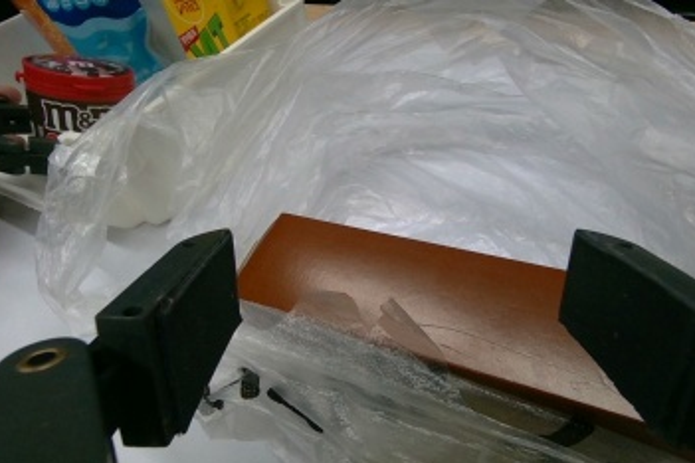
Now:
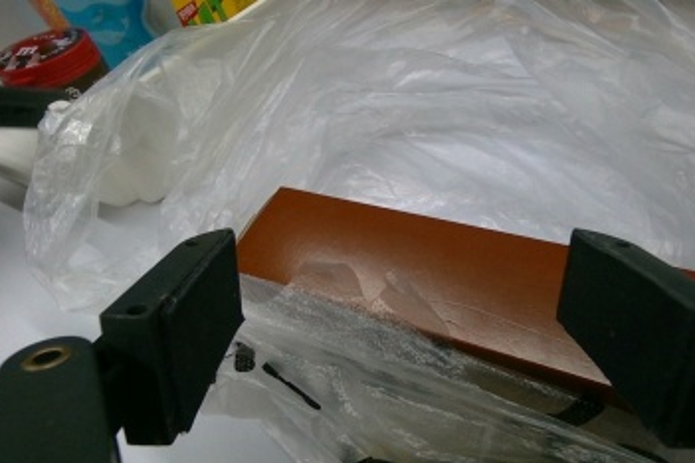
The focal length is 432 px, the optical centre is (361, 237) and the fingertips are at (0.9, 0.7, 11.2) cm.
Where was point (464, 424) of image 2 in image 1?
[460, 447]
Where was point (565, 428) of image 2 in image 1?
[557, 449]
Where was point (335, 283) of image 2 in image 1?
[335, 310]
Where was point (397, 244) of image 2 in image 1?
[394, 270]
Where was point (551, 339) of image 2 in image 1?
[543, 362]
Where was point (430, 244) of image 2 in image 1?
[426, 269]
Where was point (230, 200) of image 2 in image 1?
[234, 227]
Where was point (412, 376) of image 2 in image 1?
[411, 400]
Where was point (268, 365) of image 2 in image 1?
[272, 390]
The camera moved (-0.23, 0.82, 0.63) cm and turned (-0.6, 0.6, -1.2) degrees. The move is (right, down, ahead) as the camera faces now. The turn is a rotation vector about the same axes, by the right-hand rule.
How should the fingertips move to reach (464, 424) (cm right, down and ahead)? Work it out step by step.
Same point in image 1: (460, 447)
Lens distortion: small
Without the rotation = (460, 447) rotated by (0.6, -0.6, 1.2) degrees = (450, 443)
Shift in y = 443 - 424 = 19 px
Pixels from centre = 443 - 237 = 206 px
Depth = (focal length * move down - pixels from centre * move ahead) / shift = (432 * 0.82 - 206 * 0.63) / 19 = (354.24 - 129.78) / 19 = 224.46 / 19 = 11.8 cm
Right of the camera = (x - centre x) * depth / focal length = (464 - 361) * 11.8 / 432 = 2.8 cm
Down from the camera = (y - centre y) * depth / focal length = (424 - 237) * 11.8 / 432 = 5.1 cm
From the fingertips = (right, down, depth) - fingertips = (2.8, 5.1, 11.8) - (0.9, 0.7, 11.2) = (1.9, 4.4, 0.6) cm
Between the fingers? no
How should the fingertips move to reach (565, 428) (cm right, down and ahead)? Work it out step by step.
Same point in image 1: (557, 449)
Lens distortion: small
Without the rotation = (557, 449) rotated by (0.6, -0.6, 1.2) degrees = (546, 446)
Shift in x = 546 - 565 = -19 px
Pixels from centre = 546 - 361 = 185 px
Depth = (focal length * move right - pixels from centre * move ahead) / shift = (432 * (-0.23) - 185 * 0.63) / (-19) = (-99.36 - 116.55) / (-19) = -215.91 / (-19) = 11.4 cm
Right of the camera = (x - centre x) * depth / focal length = (565 - 361) * 11.4 / 432 = 5.4 cm
Down from the camera = (y - centre y) * depth / focal length = (428 - 237) * 11.4 / 432 = 5.0 cm
From the fingertips = (right, down, depth) - fingertips = (5.4, 5.0, 11.4) - (0.9, 0.7, 11.2) = (4.5, 4.3, 0.2) cm
Between the fingers? no
